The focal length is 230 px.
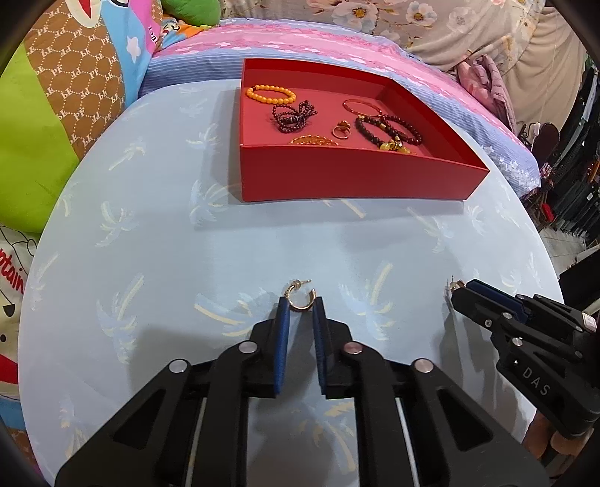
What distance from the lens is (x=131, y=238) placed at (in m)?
0.131

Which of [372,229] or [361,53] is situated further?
[361,53]

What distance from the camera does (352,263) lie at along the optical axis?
0.148 meters

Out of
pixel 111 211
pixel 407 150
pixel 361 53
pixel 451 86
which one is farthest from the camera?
pixel 451 86

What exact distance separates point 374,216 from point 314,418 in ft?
0.478

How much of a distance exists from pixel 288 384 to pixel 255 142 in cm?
19.7

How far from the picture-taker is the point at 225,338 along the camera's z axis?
11.2cm

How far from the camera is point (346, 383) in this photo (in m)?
0.065

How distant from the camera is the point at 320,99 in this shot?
10.97 inches

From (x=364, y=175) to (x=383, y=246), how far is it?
0.175 ft

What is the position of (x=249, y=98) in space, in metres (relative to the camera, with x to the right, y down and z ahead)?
(-0.065, -0.189, 0.253)

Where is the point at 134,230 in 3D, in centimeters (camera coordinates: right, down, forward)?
(-11.9, -0.9, 13.4)

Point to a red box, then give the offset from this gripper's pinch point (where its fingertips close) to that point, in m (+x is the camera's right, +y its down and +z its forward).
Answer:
(349, 180), offset (0.035, -0.080, 0.027)

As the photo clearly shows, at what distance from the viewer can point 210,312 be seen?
11.8cm

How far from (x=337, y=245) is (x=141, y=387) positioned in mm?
152

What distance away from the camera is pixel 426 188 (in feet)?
0.596

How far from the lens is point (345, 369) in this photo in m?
0.071

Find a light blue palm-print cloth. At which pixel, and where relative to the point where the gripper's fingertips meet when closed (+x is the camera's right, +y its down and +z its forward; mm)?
[150,262], offset (-96, -22, -5)

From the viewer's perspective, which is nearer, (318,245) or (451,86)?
(318,245)
